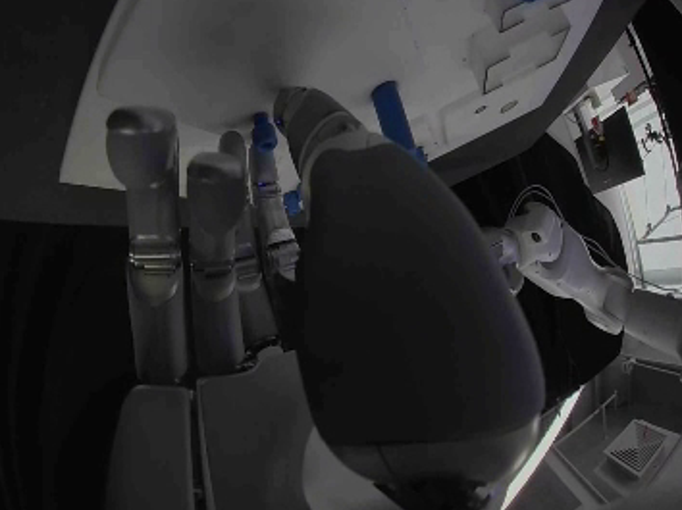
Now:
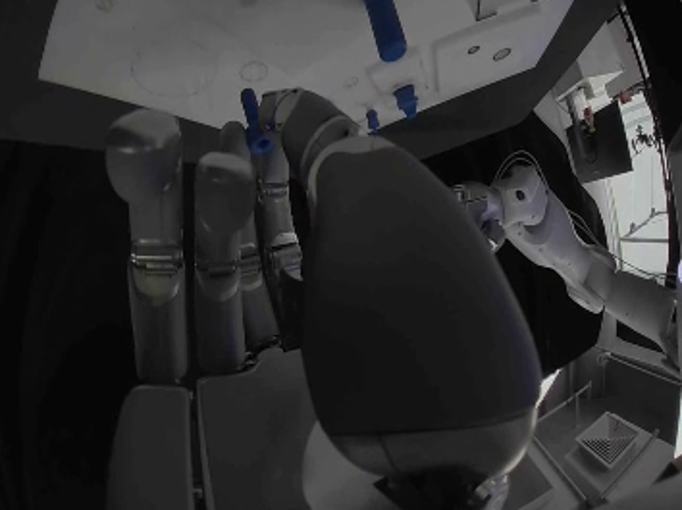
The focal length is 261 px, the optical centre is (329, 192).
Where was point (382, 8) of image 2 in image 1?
[390, 107]
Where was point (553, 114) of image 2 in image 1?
[562, 128]
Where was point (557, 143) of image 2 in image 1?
[568, 157]
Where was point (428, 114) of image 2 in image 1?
[438, 161]
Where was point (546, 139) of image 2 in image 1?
[557, 157]
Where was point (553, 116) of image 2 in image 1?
[562, 130]
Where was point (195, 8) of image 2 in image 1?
[209, 128]
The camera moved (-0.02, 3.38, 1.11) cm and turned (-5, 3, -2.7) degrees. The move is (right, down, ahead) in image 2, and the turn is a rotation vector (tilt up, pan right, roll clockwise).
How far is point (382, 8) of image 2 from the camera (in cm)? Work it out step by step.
In image 1: (390, 107)
Lens distortion: too large to triangulate
Estimated depth ≈ 12.6 cm
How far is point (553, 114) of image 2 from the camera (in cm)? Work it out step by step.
In image 1: (562, 128)
Lens distortion: too large to triangulate
Estimated depth ≈ 123.1 cm
